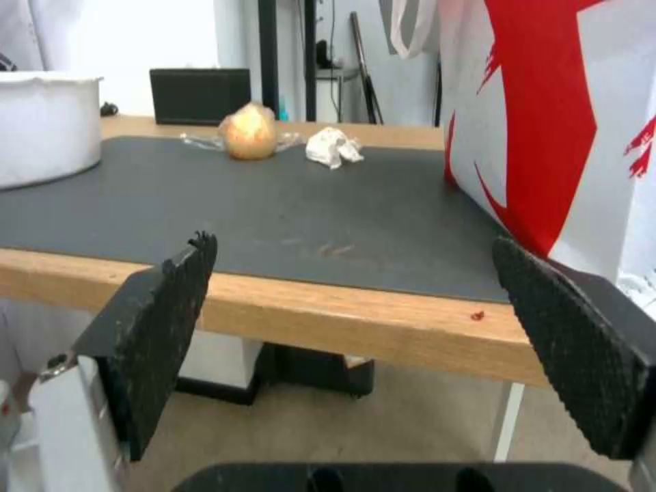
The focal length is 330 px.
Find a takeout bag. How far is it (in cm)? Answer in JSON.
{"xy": [553, 116], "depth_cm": 19.2}
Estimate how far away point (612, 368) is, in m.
0.072
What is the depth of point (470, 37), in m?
0.250
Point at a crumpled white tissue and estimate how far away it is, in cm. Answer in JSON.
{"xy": [331, 147], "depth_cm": 49.0}
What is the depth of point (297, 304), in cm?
21.7
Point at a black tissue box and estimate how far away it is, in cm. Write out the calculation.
Position in the image: (200, 95)
Edges: (152, 97), (250, 97)
Apparent span = 250 − 152 = 98 px
Physical span ≈ 22.7 cm
Depth = focal length × physical span ÷ apparent span = 330 × 22.7 ÷ 98 = 76.4 cm
